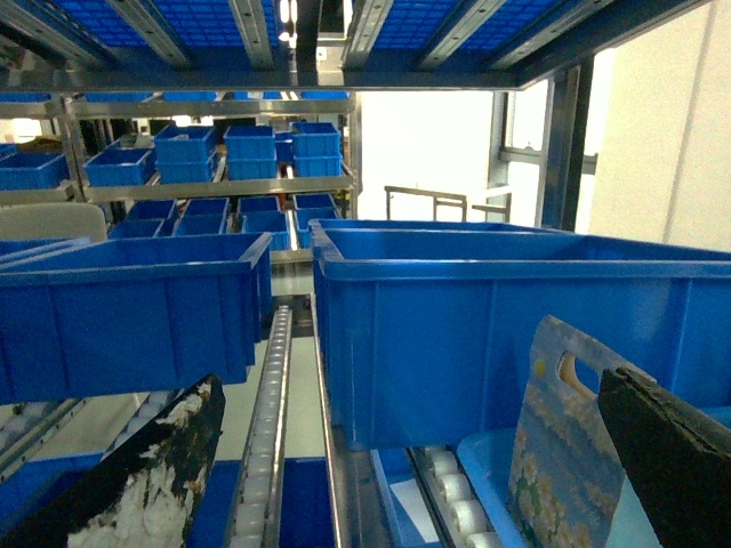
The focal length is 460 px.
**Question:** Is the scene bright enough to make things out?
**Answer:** Yes, it's well lit

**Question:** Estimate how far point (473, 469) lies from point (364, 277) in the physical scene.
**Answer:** 0.172 metres

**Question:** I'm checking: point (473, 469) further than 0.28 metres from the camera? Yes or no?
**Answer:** yes

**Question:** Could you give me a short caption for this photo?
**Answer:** Blue plastic bins sit on a roller rack, seen from between the fingers of a gripper.

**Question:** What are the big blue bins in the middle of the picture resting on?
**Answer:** Rails with small rollers

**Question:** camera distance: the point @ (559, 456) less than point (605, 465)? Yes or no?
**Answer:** no

